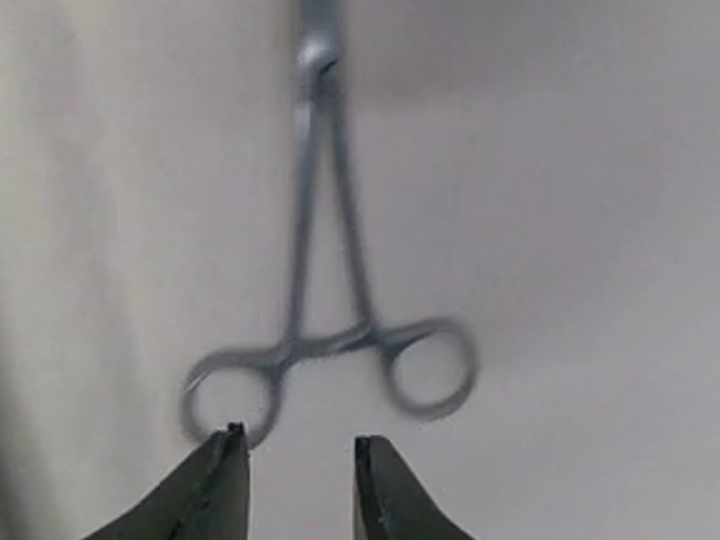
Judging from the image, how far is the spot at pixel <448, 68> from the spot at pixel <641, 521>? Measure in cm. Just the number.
15.8

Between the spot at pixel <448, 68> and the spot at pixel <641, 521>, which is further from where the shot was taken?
spot at pixel <641, 521>

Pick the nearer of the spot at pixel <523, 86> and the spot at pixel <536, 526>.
spot at pixel <523, 86>

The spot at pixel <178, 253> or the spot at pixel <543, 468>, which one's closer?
spot at pixel <178, 253>

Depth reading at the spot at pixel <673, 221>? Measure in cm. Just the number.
24.3

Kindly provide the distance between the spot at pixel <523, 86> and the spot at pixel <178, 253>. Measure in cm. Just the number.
8.4

